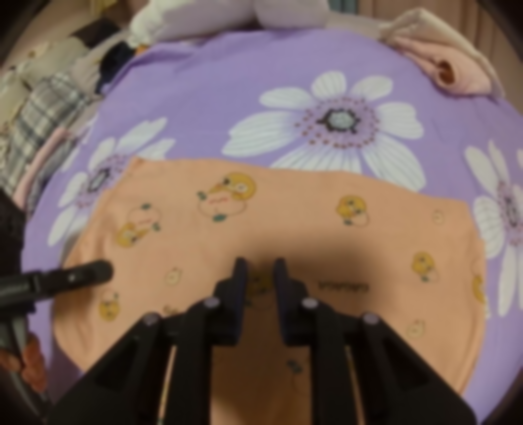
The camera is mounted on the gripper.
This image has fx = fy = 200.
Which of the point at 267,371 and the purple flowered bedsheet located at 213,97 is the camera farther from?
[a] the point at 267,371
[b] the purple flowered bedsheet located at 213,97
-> b
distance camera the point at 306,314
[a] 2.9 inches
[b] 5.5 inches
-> a
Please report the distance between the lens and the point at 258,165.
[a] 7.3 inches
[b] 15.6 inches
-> a
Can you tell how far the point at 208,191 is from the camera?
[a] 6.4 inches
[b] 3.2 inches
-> a
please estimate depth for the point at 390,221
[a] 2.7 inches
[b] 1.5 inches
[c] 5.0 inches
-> c
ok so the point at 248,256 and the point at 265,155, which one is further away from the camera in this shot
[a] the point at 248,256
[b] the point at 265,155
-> b
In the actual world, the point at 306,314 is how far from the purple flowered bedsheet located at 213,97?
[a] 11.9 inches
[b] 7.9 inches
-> a
